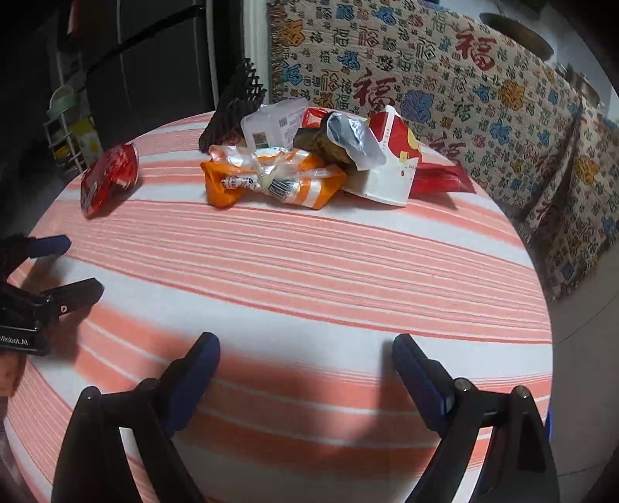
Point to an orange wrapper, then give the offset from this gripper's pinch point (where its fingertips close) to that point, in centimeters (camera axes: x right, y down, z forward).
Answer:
[271,178], offset (-2.6, -10.4, 4.0)

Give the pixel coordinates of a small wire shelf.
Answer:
[66,128]

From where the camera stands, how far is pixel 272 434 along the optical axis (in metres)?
0.093

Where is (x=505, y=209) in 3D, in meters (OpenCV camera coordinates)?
(0.718, -0.213, 0.609)

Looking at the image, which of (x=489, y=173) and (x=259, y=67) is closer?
(x=259, y=67)

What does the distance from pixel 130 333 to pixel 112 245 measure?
9.0 cm

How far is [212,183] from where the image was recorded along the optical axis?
164 mm

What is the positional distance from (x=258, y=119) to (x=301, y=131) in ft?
0.132

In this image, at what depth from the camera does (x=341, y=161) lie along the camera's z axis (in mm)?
167

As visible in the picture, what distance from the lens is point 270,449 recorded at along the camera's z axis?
3.49 inches

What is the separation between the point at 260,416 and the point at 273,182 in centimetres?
15.4

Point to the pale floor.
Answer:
[580,348]

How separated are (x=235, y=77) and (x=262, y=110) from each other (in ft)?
0.224

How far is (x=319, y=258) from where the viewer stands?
0.159 m

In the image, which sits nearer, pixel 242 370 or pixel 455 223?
pixel 242 370

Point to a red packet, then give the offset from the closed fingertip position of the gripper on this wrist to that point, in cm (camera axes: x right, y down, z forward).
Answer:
[440, 180], offset (13.0, -12.2, 6.3)

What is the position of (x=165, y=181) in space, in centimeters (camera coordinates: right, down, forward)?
(-14.9, -9.3, 21.0)

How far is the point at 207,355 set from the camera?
95mm

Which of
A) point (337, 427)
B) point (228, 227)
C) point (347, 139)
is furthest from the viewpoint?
point (228, 227)

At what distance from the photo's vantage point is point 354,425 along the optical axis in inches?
3.86

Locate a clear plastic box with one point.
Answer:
(275, 124)

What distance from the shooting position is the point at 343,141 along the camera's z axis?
14.3 centimetres
